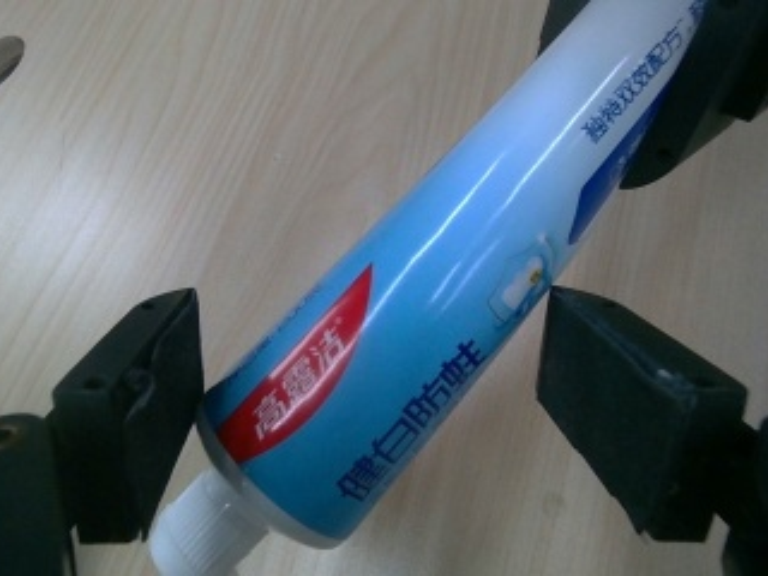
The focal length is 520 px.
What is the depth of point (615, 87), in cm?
8.6
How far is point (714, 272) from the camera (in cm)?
15.3
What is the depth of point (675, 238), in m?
0.160
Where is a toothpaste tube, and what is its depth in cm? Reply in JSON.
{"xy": [327, 409], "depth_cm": 7.5}
